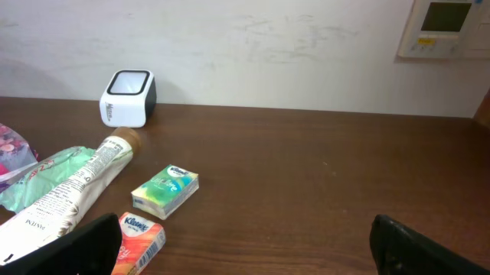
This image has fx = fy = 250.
Prompt: Counting objects from the left edge of the photo, would the white tube be counted before the green tissue pack located at 158,197?
Response: Yes.

Prompt: In a depth map from this camera where larger values mean farther, would the white barcode scanner have a smaller value than the white tube?
Response: No.

Prompt: If the gripper were lined up over the green tissue pack located at 158,197 but meant to reach the white tube, which way should it shift in the image, left or right?
Response: Left.

Prompt: Suppose a depth sensor's output is colored so far things are bright and near things are dark. Which of the white tube or the white barcode scanner shows up darker?
Response: The white tube.

Prompt: Pushing a blind up over this picture from the bottom, which disappears first: the white barcode scanner or the orange pack located at 143,233?
Response: The orange pack.

